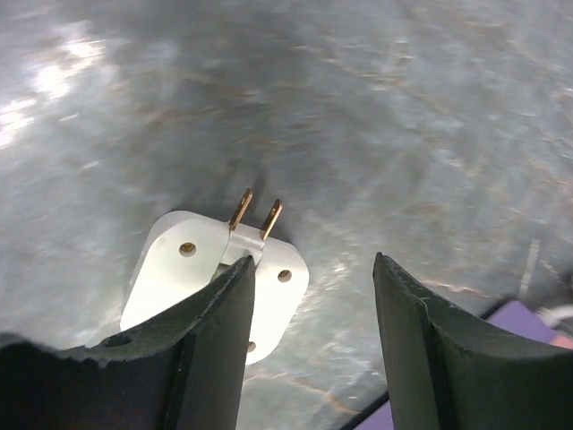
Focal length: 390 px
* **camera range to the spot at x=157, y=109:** 5.3 inches.
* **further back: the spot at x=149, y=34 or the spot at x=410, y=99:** The spot at x=410, y=99.
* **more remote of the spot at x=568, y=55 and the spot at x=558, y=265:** The spot at x=558, y=265.
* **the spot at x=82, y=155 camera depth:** 5.3 inches.
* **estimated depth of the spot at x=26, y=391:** 1.5 inches.
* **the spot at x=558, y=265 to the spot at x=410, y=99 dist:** 6.5 inches.
